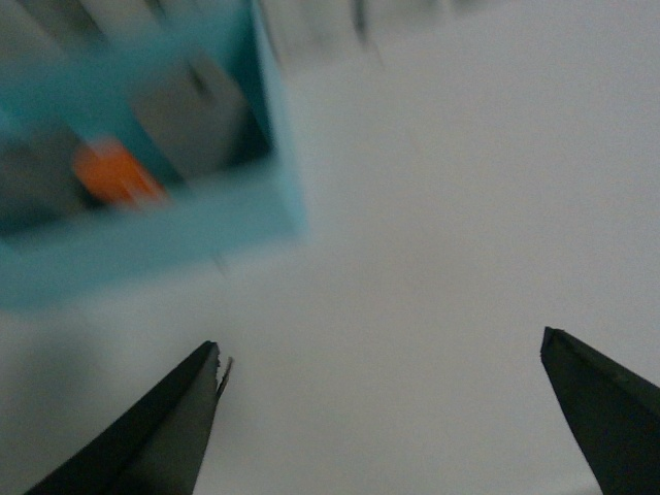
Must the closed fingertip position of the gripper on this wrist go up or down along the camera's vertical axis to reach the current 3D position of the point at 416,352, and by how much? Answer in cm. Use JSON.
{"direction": "down", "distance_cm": 5.2}

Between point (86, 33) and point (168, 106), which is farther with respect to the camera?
point (86, 33)

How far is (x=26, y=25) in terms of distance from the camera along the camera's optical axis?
0.388 metres

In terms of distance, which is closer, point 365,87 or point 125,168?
point 125,168

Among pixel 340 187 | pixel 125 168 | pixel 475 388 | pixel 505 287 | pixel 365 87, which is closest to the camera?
pixel 475 388

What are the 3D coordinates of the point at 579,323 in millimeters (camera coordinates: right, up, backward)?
(178, -51, -291)

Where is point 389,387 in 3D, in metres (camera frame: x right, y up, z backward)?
(0.043, -0.099, -0.301)

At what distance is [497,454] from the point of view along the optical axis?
266 millimetres

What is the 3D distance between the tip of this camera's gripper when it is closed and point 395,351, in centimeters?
22.2

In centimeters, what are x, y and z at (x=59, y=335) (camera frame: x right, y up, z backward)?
(-25.4, -7.8, -38.1)

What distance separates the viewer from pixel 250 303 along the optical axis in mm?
358

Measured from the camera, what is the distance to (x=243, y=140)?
382 millimetres

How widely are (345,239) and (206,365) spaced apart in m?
0.281

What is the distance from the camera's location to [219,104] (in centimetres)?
35.4

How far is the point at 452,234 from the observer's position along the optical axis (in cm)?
34.6

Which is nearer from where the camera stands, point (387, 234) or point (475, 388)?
point (475, 388)

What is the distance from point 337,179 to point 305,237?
0.068 meters

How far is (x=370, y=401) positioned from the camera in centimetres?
29.9

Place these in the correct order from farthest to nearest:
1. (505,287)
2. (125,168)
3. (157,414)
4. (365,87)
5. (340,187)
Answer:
(365,87), (340,187), (125,168), (505,287), (157,414)

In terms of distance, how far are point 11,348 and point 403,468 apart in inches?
14.70

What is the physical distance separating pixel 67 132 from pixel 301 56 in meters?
0.265

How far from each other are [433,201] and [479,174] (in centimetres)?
4.8

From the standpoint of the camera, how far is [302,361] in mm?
324

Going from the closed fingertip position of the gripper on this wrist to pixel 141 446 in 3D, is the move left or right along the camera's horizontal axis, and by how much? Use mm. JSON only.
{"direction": "left", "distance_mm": 39}

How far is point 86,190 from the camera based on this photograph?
397 millimetres

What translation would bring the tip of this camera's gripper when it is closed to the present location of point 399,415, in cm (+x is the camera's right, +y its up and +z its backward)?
(4.1, -9.3, -19.0)

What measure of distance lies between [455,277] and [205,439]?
270 millimetres
